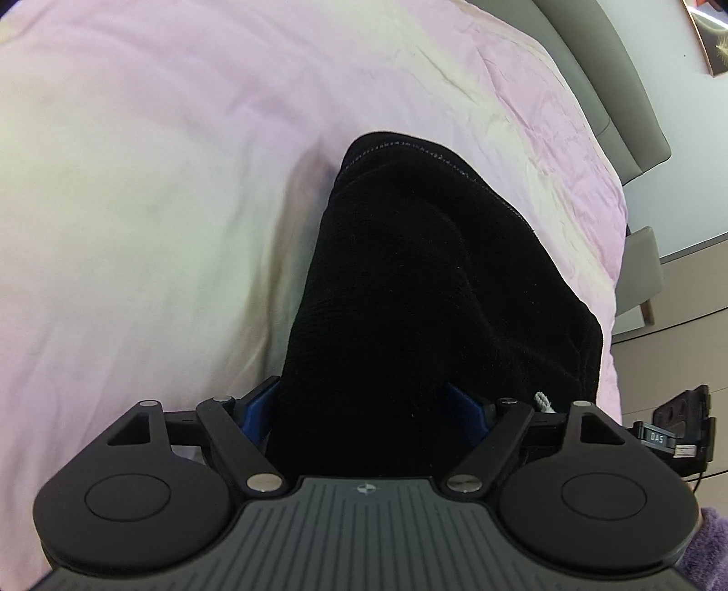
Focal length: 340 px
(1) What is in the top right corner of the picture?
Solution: Part of a framed picture is hanging on the wall there.
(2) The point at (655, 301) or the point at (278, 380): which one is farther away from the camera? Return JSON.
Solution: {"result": "point at (655, 301)"}
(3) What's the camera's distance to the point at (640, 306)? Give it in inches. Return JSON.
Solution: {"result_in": 49.4}
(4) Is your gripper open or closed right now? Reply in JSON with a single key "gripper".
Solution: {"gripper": "open"}
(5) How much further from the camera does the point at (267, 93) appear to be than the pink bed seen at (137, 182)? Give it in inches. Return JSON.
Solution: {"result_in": 2.2}
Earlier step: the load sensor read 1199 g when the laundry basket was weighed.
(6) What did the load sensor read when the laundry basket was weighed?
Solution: 1199 g
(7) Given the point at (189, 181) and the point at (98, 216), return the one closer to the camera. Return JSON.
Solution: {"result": "point at (98, 216)"}
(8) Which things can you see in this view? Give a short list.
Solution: Black folded cloth, pink and pale bedding, grey headboard, wall, gripper, part of a framed picture
